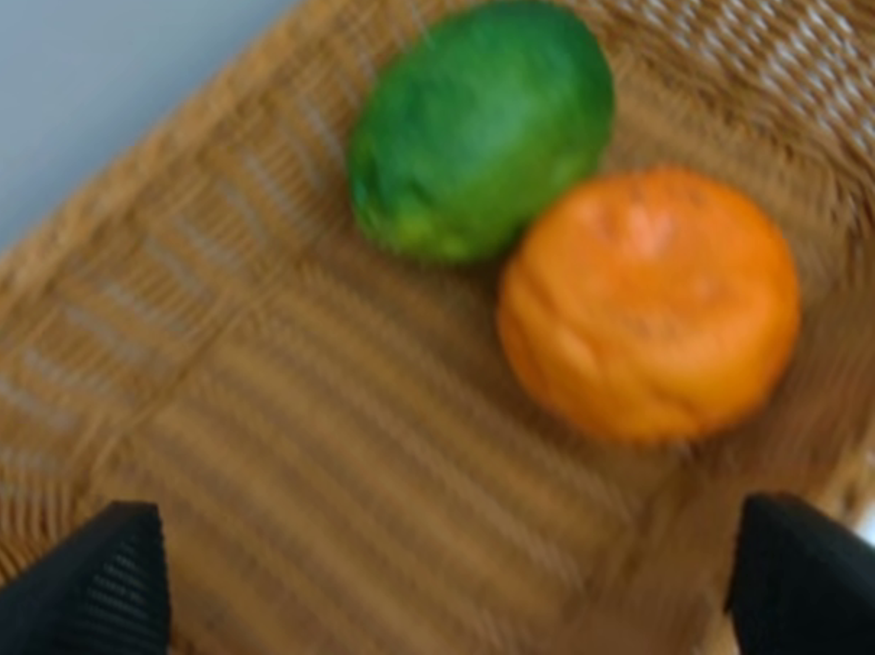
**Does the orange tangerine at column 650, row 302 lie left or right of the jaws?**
Right

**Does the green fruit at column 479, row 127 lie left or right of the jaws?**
Right

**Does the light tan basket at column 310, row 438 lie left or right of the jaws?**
Left

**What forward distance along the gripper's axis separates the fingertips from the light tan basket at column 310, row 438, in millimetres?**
113 millimetres

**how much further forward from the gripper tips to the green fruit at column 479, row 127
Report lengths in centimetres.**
11.1 centimetres

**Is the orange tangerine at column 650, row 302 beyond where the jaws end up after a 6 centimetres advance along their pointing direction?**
Yes

